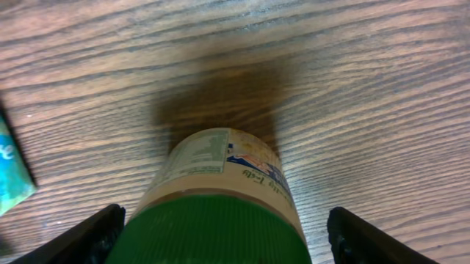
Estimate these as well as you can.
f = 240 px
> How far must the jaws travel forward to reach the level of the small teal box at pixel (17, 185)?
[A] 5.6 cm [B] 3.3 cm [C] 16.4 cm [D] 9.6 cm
B
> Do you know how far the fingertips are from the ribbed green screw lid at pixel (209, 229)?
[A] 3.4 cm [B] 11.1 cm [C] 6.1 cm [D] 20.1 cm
A
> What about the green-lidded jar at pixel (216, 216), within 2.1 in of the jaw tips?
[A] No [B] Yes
B
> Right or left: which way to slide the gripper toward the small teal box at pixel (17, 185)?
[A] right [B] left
B
